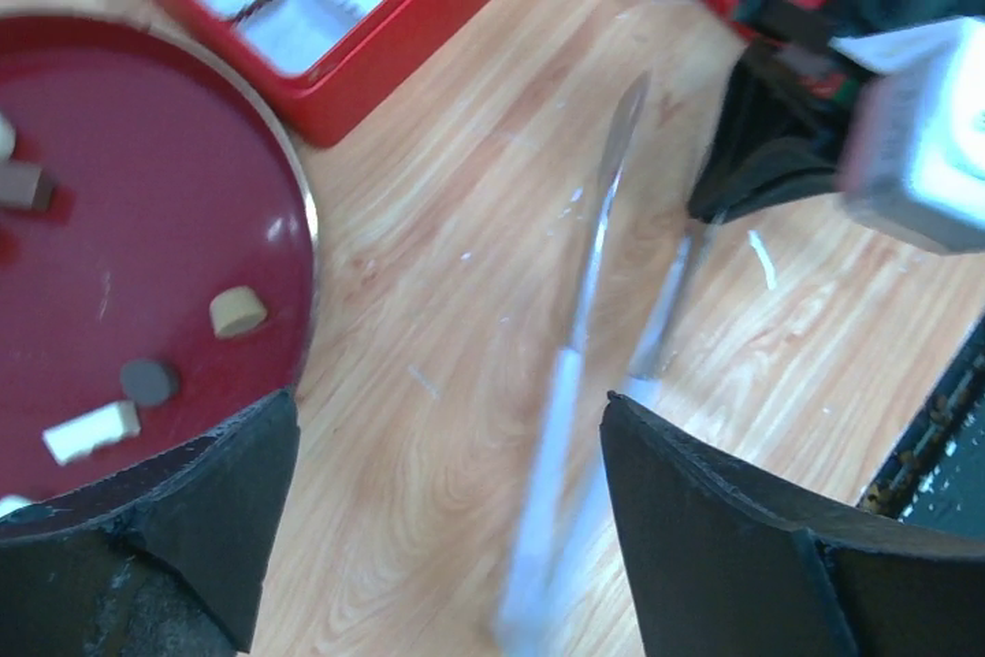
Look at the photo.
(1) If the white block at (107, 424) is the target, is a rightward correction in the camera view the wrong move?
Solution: yes
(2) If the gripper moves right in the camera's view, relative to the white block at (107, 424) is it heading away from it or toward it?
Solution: away from it
